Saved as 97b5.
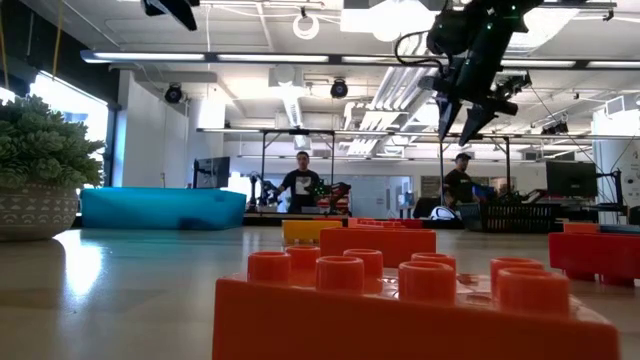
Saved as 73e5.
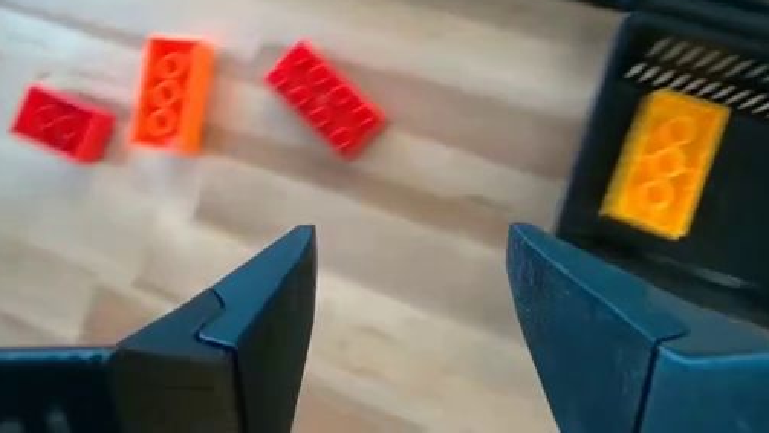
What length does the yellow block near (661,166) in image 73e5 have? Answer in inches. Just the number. 2.7
